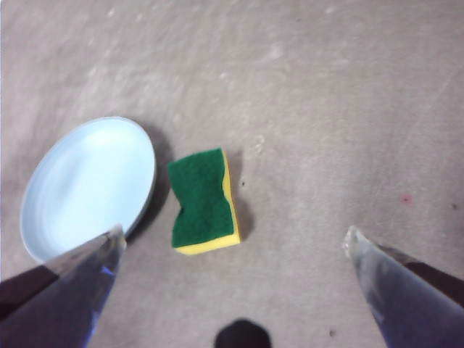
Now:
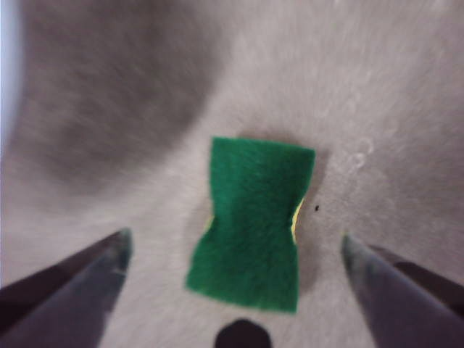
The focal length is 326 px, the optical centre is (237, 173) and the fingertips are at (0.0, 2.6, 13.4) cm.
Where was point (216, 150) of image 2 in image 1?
[170, 170]
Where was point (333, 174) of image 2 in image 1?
[246, 161]
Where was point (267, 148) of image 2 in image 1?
[195, 157]
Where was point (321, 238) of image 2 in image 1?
[250, 198]
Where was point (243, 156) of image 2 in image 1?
[183, 166]
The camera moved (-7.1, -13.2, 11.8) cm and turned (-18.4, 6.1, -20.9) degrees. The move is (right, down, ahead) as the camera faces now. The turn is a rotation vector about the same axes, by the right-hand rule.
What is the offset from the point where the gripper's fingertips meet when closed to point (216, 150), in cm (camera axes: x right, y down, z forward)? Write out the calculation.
Match in image 1: (170, 170)
Lens distortion: small
With the camera's turn undone = (170, 170) rotated by (18.4, -6.1, 20.9) degrees = (154, 28)
Disparity in y = 28 − 150 = -122 px
Pixels from centre = 28 − 173 = -145 px
Depth = (focal length × move down − pixels from centre × move ahead) ÷ disparity = (326 × (-13.2) − (-145) × 11.8) ÷ (-122) = (-4303.2 − (-1711)) ÷ (-122) = -2592.2 ÷ (-122) = 21.2 cm
Right of the camera = (x − centre x) × depth ÷ focal length = (216 − 237) × 21.2 ÷ 326 = -1.4 cm
Down from the camera = (y − centre y) × depth ÷ focal length = (150 − 173) × 21.2 ÷ 326 = -1.5 cm
From the fingertips = (right, down, depth) − fingertips = (-1.4, -1.5, 21.2) − (0.0, 2.6, 13.4) = (-1.4, -4.1, 7.8) cm
Between the fingers? no
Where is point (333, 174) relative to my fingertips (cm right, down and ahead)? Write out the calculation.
Match in image 1: (246, 161)
Lens distortion: small
With the camera's turn undone = (246, 161) rotated by (18.4, -6.1, 20.9) degrees = (235, 51)
Disparity in y = 51 − 174 = -123 px
Pixels from centre = 51 − 173 = -122 px
Depth = (focal length × move down − pixels from centre × move ahead) ÷ disparity = (326 × (-13.2) − (-122) × 11.8) ÷ (-123) = (-4303.2 − (-1439.6)) ÷ (-123) = -2863.6 ÷ (-123) = 23.3 cm
Right of the camera = (x − centre x) × depth ÷ focal length = (333 − 237) × 23.3 ÷ 326 = 6.9 cm
Down from the camera = (y − centre y) × depth ÷ focal length = (174 − 173) × 23.3 ÷ 326 = 0.1 cm
From the fingertips = (right, down, depth) − fingertips = (6.9, 0.1, 23.3) − (0.0, 2.6, 13.4) = (6.9, -2.5, 9.9) cm
Between the fingers? no
